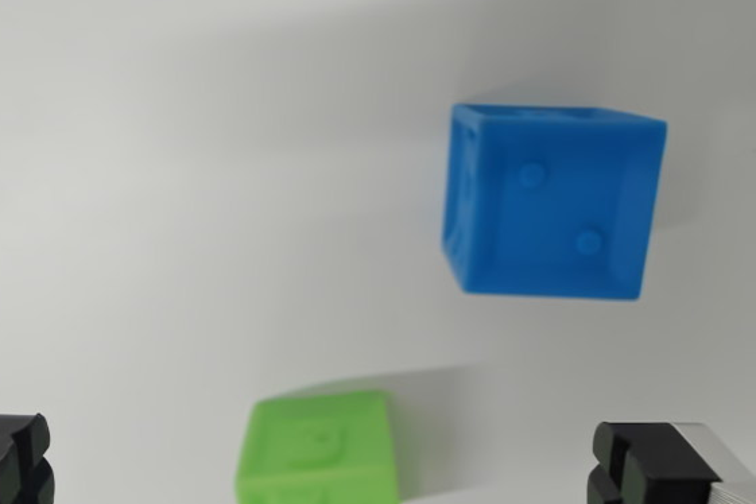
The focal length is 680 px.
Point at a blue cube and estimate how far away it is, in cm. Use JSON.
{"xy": [550, 186], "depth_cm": 19.9}
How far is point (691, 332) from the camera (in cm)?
26.6
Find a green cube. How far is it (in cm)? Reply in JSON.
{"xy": [317, 473], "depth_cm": 22.6}
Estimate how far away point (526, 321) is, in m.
0.265
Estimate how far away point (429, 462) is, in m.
0.282
